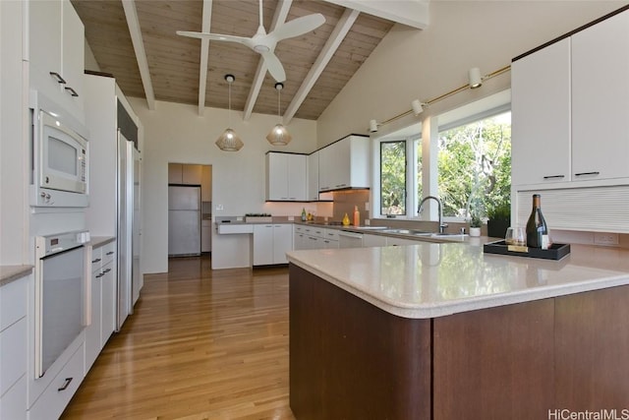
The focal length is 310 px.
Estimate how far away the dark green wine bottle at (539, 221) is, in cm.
148.7
